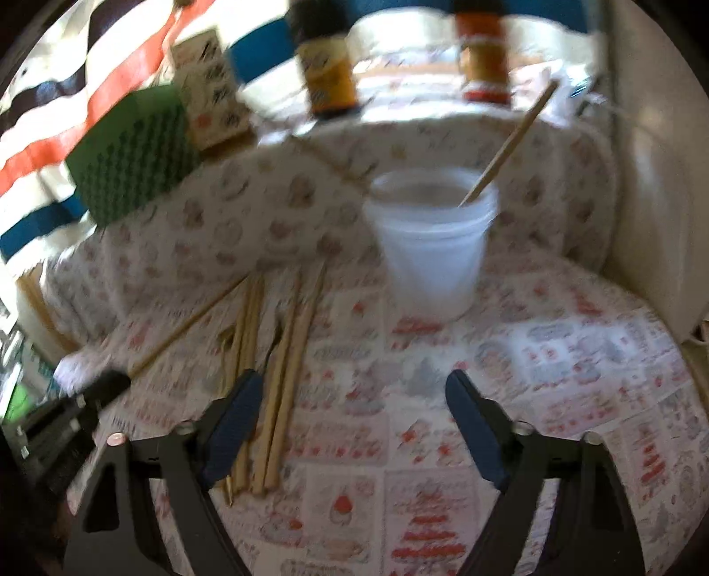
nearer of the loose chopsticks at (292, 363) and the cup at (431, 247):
The cup
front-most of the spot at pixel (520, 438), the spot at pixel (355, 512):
The spot at pixel (520, 438)
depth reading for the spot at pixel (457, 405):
0.094 m
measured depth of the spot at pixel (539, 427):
0.133 m
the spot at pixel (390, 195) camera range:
0.206 m
